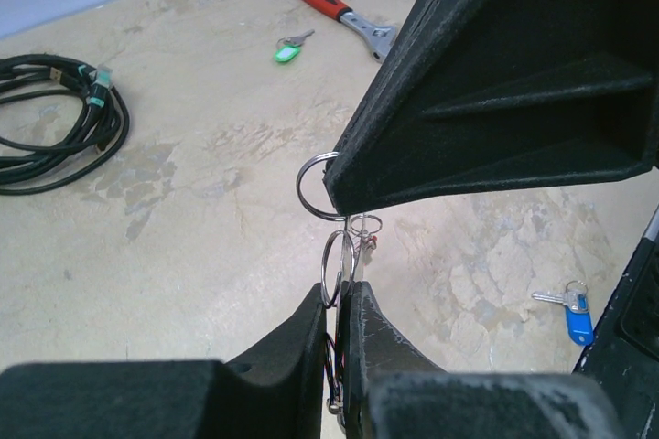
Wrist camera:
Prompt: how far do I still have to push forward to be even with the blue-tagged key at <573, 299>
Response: Approx. 0.112 meters.

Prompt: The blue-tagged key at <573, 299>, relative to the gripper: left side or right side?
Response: Right.

